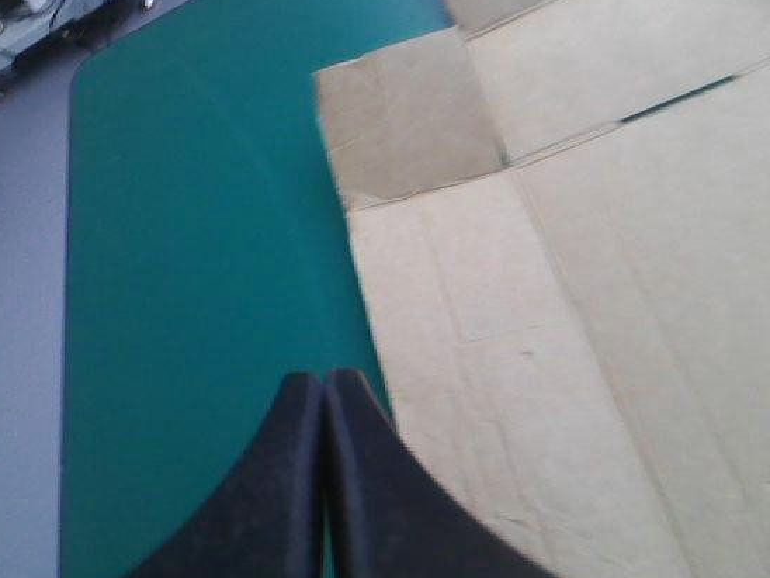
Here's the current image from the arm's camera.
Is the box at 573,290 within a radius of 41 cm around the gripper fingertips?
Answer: Yep.
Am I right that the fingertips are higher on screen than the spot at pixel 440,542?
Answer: Yep.
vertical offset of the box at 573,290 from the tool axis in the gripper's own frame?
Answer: Down by 7.2 cm.
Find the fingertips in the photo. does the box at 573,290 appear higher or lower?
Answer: Higher.
